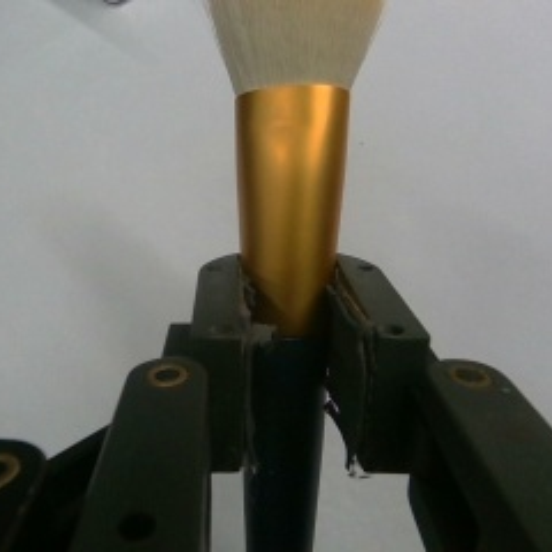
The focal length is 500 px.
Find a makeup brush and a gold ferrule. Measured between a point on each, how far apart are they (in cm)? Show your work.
Makeup brush: pixel (295, 42), depth ≈ 7.5 cm
Gold ferrule: pixel (290, 118), depth ≈ 7.8 cm
Offset across the image ≈ 1.1 cm
Depth offset = 7.8 - 7.5 = 0.3 cm
Distance = sqrt(offset across the image^2 + depth offset^2) = sqrt(1.1^2 + 0.3^2) = 1.1 cm
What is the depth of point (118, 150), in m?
0.246
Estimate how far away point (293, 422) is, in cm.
8.7
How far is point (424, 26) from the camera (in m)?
0.288
